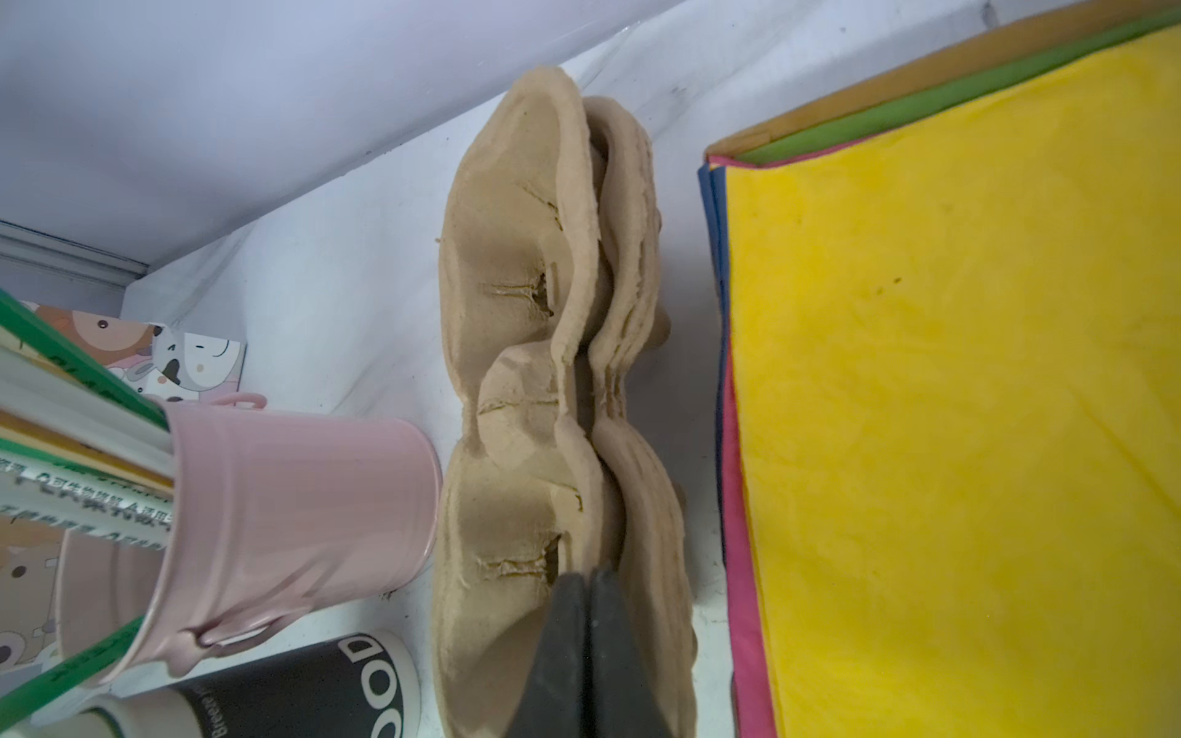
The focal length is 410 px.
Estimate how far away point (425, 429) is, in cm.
24.4
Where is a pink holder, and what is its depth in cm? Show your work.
Pixel: (305, 511)
Endpoints: (187, 402), (279, 630)
Size in the image = sqrt((279 - 187)**2 + (630 - 402)**2) = 246 px
Real size ~ 9.1 cm
Distance from the camera = focal length * real size / size in the image = 410 * 9.1 / 246 = 15.2 cm
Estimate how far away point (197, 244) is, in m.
0.509
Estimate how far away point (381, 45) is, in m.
0.272
